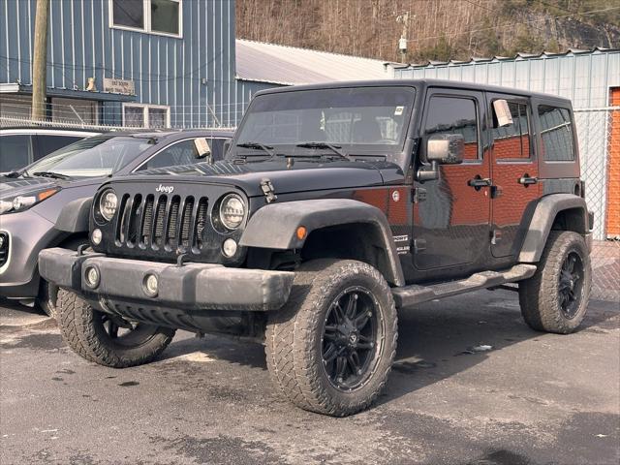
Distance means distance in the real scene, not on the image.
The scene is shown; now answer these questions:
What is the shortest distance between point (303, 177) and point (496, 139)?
215 centimetres

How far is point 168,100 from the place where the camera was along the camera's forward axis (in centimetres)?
1912

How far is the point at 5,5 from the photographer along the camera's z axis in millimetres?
15742

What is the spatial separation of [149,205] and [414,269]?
182cm

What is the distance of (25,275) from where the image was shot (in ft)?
21.7

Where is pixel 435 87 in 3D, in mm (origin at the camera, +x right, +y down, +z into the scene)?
(893, -1031, 5730)

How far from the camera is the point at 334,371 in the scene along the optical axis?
4750 mm

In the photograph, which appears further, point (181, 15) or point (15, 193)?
point (181, 15)

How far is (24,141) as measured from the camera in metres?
9.06

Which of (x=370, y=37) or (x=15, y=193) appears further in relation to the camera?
(x=370, y=37)

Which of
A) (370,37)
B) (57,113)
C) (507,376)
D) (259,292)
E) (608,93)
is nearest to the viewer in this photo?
(259,292)

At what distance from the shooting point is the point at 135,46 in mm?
18344

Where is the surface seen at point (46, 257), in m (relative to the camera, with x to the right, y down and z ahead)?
(-1.66, 0.16, 5.07)

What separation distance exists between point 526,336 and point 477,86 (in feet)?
7.30

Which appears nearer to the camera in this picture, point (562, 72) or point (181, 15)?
point (562, 72)

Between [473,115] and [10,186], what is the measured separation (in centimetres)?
405

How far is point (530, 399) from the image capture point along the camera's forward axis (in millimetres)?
5105

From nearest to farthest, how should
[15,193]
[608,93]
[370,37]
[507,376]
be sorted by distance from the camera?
[507,376]
[15,193]
[608,93]
[370,37]

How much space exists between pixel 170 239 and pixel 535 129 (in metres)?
3.55

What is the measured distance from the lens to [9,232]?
662cm

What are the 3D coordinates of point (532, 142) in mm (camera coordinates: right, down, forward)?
(1856, -748, 6723)

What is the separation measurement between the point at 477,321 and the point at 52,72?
12.1 meters

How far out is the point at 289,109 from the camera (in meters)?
5.96
